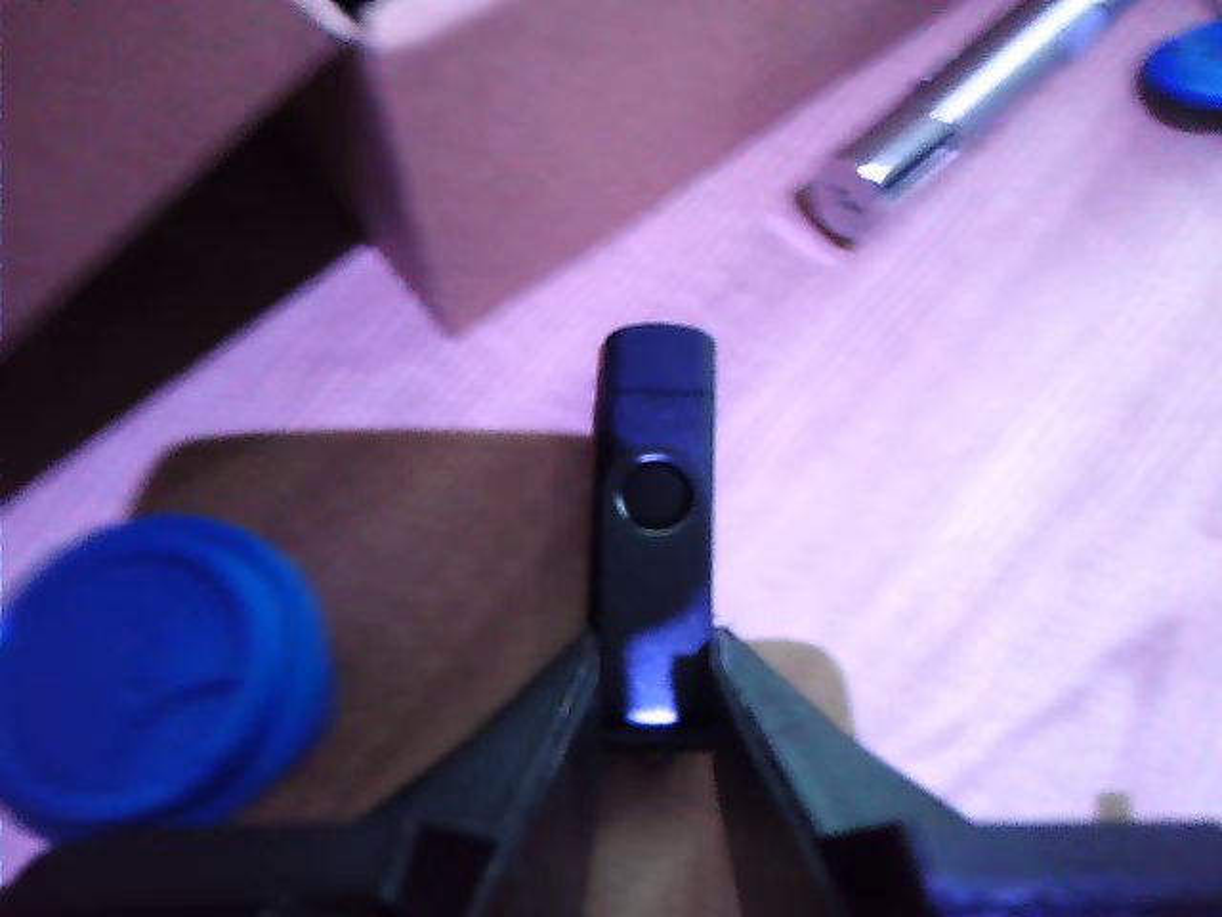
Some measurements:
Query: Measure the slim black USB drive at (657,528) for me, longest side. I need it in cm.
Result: It comes to about 6.8 cm.
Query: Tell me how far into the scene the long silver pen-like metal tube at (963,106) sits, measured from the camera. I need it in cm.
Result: About 16.1 cm.
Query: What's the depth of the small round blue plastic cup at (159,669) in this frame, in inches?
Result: 3.7 in from the camera.
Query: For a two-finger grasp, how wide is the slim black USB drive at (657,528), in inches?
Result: Roughly 0.7 in.
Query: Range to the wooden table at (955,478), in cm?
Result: That's 15.5 cm.
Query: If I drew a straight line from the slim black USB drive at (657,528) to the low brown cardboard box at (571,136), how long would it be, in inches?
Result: 2.4 in or so.
